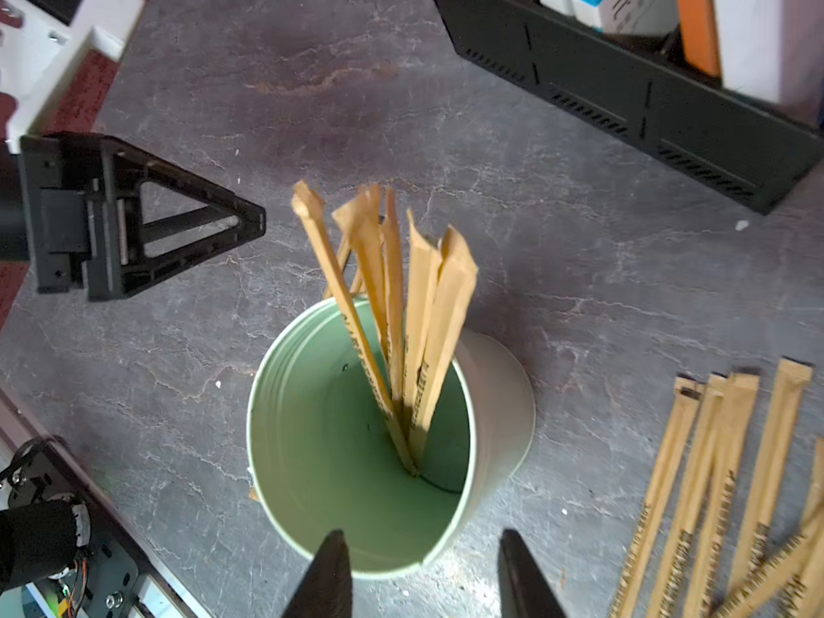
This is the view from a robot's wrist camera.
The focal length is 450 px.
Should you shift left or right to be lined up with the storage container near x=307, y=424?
Left.

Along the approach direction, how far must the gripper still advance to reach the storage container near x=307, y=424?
Roughly 11.9 cm.

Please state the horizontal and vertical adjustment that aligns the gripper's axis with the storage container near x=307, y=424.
Left 6.4 cm; down 6.7 cm.

